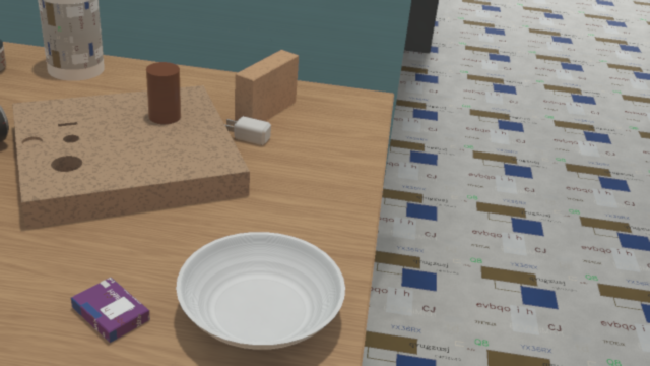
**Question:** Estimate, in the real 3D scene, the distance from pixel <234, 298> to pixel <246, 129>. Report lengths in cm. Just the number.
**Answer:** 25.6

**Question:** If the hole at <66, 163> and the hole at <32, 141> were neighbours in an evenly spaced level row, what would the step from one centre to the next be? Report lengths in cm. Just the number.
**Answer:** 5.6

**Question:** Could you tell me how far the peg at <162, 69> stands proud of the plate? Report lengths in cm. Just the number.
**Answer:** 5.6

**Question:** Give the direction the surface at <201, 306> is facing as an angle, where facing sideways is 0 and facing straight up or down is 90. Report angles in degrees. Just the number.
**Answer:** 50

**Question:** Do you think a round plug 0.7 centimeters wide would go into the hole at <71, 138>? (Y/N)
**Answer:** Y

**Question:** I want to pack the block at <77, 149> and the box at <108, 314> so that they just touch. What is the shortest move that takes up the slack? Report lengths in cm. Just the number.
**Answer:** 9.9

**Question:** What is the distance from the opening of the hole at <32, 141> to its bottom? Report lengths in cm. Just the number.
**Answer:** 0.4

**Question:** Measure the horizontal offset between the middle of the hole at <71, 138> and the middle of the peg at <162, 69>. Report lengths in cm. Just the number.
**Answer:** 10.2

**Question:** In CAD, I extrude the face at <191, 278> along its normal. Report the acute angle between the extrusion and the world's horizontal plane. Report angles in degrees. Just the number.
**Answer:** 34

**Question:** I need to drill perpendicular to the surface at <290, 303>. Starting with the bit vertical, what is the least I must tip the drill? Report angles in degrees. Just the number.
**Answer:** 0

